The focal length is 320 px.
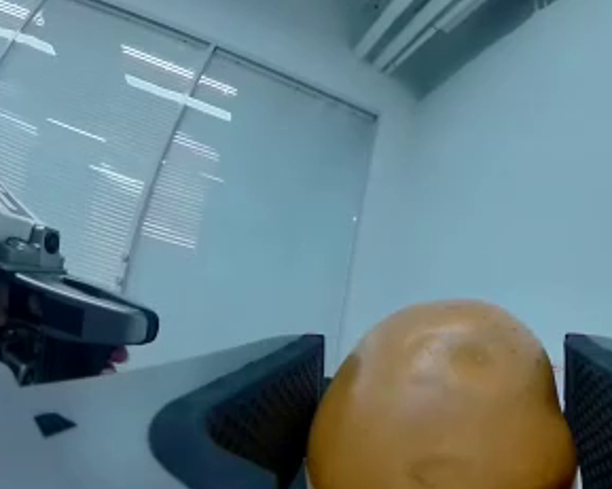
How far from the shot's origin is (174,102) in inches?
68.67

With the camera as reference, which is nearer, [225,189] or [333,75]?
[225,189]

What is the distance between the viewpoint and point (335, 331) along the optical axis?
186.8cm

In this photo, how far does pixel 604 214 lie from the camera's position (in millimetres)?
703

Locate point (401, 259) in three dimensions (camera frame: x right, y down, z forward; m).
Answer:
(0.569, 0.102, 1.940)

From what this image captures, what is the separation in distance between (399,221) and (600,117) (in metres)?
1.38

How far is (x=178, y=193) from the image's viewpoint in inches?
68.38

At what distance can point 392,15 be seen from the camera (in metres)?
1.60

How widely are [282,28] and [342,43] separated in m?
0.43

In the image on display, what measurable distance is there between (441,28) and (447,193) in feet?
3.44

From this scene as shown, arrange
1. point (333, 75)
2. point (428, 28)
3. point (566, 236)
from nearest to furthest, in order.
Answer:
1. point (566, 236)
2. point (428, 28)
3. point (333, 75)

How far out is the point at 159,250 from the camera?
169.2cm

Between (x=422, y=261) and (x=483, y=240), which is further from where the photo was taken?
(x=422, y=261)

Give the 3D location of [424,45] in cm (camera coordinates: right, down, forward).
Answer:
(83.1, -158.0, 211.1)

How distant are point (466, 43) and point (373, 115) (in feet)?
2.73

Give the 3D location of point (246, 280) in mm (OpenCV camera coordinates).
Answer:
(-306, 185, 1786)

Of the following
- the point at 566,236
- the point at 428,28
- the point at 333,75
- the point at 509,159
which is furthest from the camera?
the point at 333,75

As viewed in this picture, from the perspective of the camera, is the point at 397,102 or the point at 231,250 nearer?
the point at 231,250

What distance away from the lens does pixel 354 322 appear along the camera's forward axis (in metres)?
1.88

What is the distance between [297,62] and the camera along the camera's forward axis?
1.94m

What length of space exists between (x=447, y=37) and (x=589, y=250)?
6.712 feet

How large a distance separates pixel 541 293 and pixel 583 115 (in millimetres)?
712

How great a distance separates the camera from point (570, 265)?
0.82m
